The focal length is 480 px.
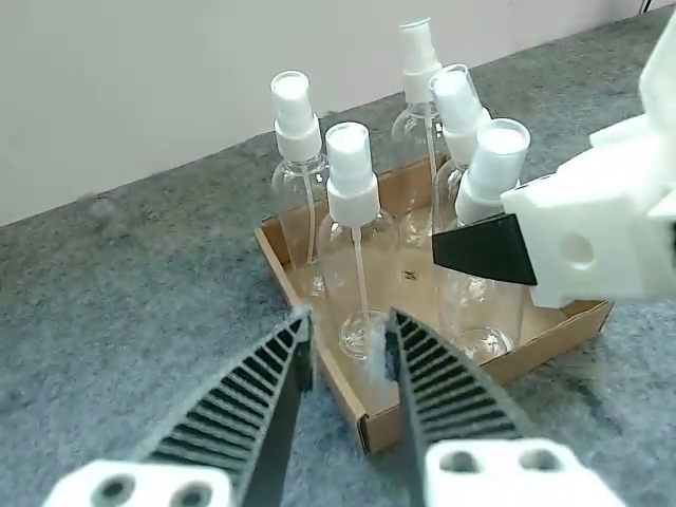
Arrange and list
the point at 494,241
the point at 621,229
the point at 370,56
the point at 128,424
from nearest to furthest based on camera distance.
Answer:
the point at 621,229, the point at 494,241, the point at 128,424, the point at 370,56

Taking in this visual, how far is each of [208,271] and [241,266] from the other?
2.4 cm

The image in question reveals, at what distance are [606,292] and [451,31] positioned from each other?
422 millimetres

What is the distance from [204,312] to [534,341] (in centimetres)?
20.1

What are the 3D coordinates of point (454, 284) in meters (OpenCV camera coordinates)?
(0.055, 0.015, 0.224)

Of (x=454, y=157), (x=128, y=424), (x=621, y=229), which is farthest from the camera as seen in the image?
(x=128, y=424)

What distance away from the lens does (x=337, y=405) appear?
25.7cm

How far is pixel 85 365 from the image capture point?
0.966ft

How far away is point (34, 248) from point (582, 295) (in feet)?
1.302

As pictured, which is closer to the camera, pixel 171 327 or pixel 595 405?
pixel 595 405

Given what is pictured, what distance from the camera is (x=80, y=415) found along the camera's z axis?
270 mm

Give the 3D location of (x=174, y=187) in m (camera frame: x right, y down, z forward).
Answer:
(-0.143, -0.058, 0.423)

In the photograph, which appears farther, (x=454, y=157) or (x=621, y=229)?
(x=454, y=157)

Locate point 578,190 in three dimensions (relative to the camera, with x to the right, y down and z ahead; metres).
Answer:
(0.066, -0.017, 0.131)

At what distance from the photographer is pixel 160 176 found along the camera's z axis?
17.18 inches

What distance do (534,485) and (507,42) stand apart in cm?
54.3

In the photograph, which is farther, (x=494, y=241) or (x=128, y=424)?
(x=128, y=424)

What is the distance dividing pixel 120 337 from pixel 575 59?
51.0 cm

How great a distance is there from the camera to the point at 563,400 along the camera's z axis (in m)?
0.245

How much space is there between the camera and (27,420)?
0.271 metres

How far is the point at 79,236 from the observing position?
38.7 cm

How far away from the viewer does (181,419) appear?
3.52 inches

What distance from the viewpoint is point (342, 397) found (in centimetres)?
22.1
